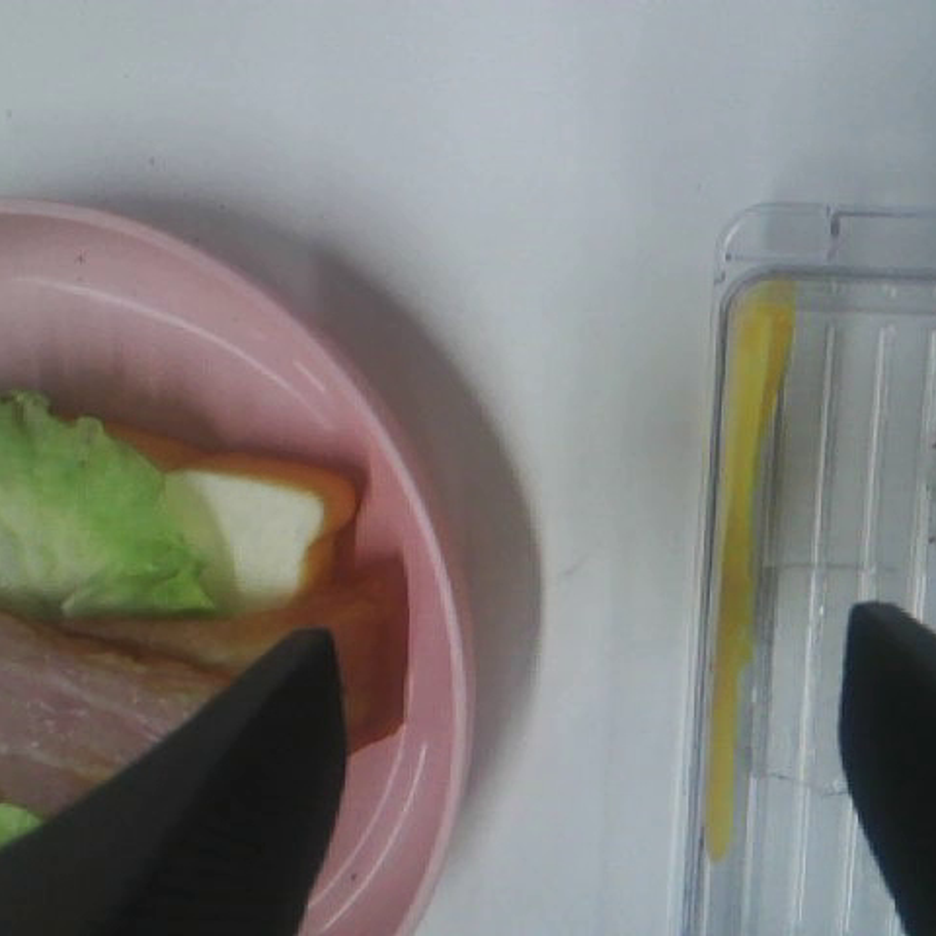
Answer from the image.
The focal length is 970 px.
From the end effector fingertips to the plate at [86, 307] it is 17.3 centimetres.
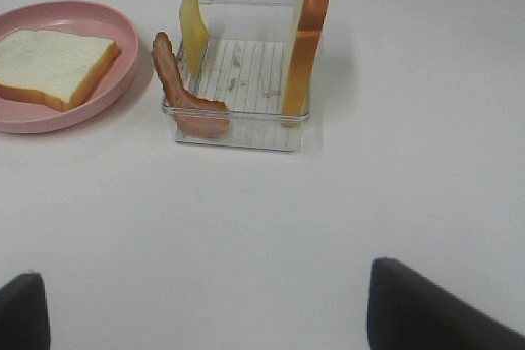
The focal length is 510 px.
From the end effector fingertips to the pinched bacon strip at [193, 125] it is 35.4 centimetres.
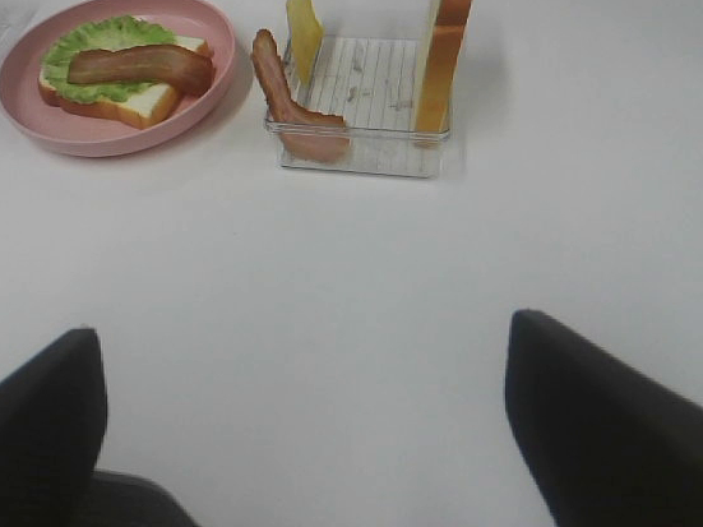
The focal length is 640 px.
From the end effector fingertips to the pinched bacon strip at [171, 64] it is 44.9 centimetres.
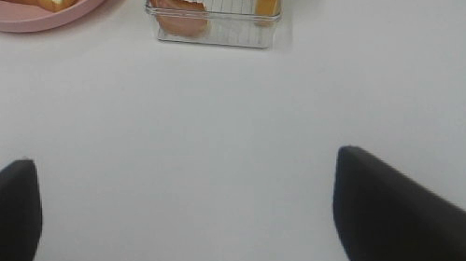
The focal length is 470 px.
From the end effector fingertips to the pinched bacon strip at [190, 27] it is 35.2 centimetres.
